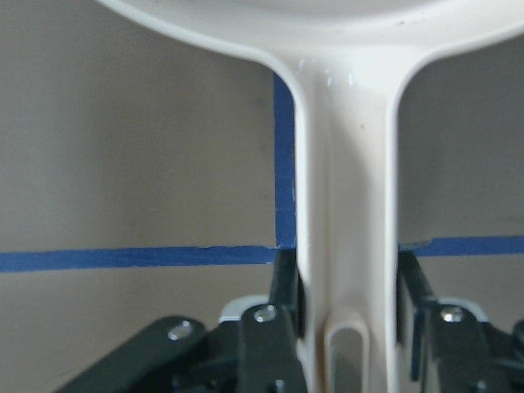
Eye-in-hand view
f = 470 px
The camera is 200 millimetres above the tabletop.
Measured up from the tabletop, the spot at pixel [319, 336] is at 69 millimetres.
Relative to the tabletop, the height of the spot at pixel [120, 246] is 0 millimetres.
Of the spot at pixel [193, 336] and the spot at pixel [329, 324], the spot at pixel [193, 336] is higher.
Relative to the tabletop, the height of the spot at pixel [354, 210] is 57 millimetres.
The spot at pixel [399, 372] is 80 millimetres above the tabletop.
